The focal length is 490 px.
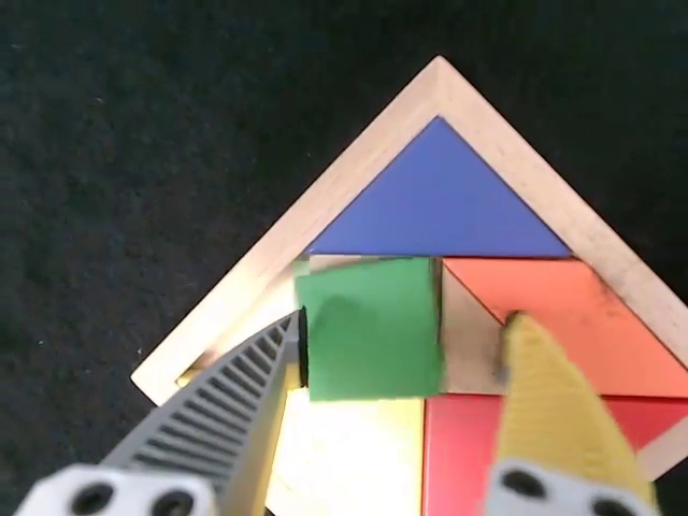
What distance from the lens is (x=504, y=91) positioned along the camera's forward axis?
0.404 feet

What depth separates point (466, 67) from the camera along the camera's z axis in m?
0.12

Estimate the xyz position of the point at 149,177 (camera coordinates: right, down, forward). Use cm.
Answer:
(-5.1, -2.1, 13.7)

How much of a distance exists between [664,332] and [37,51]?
0.18 metres

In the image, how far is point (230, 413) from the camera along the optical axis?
0.298 ft

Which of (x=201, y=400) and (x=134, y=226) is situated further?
(x=134, y=226)

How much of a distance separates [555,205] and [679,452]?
7.3cm

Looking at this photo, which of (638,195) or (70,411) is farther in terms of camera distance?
(70,411)

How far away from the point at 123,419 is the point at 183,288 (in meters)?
0.05

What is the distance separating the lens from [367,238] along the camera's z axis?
0.426ft

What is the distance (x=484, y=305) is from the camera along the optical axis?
0.13 metres

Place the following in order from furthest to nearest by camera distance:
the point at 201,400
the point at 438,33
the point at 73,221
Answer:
the point at 73,221 → the point at 438,33 → the point at 201,400

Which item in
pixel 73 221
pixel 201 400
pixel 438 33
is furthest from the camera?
pixel 73 221

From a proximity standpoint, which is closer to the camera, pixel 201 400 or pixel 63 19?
pixel 201 400

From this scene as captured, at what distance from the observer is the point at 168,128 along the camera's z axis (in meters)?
0.13

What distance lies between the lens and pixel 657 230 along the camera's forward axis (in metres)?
0.12

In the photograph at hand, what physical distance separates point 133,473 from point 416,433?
0.09 metres

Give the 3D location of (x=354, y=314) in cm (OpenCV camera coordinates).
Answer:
(0.5, 1.6, 12.3)

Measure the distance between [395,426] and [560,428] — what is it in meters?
0.06

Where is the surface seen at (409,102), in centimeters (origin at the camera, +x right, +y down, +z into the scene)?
(1.9, -3.7, 12.3)

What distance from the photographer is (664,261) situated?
126mm

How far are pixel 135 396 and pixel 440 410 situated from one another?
9.1cm

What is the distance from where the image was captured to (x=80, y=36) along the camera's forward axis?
132 millimetres
